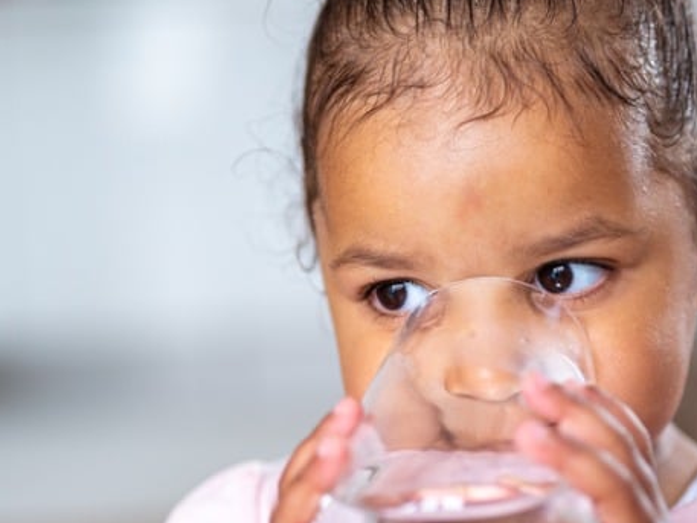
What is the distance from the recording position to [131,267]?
4.70 metres

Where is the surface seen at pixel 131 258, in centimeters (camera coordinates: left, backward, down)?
(53, -470, -1)

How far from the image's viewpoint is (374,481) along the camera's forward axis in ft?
2.15

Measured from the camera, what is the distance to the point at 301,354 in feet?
15.8

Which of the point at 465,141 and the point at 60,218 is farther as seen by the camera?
the point at 60,218

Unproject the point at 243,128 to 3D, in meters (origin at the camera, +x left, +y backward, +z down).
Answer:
(0.25, -4.66, -0.32)

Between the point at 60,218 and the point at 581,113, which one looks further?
the point at 60,218

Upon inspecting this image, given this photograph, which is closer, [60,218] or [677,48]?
[677,48]

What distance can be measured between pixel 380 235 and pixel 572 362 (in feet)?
0.32

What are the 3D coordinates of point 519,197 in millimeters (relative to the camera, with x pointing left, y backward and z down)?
(-66, -746, -25)

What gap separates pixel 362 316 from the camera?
2.59 ft

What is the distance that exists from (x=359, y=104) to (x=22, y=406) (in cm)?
367

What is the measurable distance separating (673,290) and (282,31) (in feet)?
11.7

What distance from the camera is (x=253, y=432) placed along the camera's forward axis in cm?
401

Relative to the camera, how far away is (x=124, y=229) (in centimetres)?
468

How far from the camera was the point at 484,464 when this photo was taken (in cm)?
66

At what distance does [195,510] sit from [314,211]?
0.15 metres

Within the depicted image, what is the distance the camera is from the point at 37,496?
3500 millimetres

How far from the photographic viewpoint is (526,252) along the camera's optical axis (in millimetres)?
748

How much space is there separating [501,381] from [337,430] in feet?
0.22

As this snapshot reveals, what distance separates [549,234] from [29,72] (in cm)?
395
